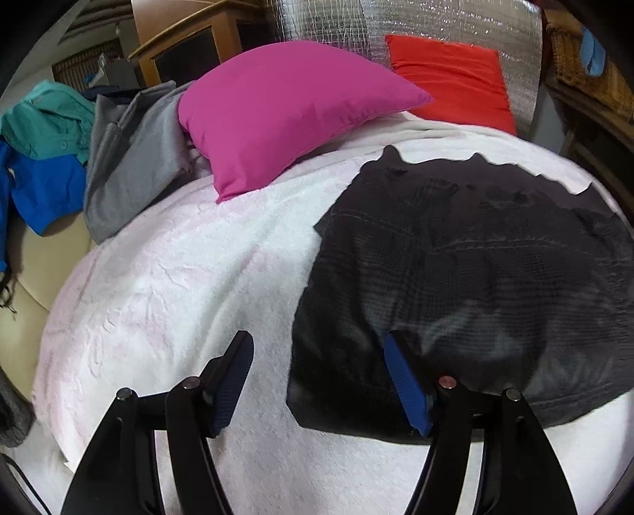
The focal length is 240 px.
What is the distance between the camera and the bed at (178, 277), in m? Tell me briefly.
Maybe 0.223m.
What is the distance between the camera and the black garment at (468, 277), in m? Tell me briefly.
Roughly 0.125m from the viewpoint.
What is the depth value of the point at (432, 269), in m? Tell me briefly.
I'd estimate 0.136m.
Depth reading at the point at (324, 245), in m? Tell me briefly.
0.161m from the camera.
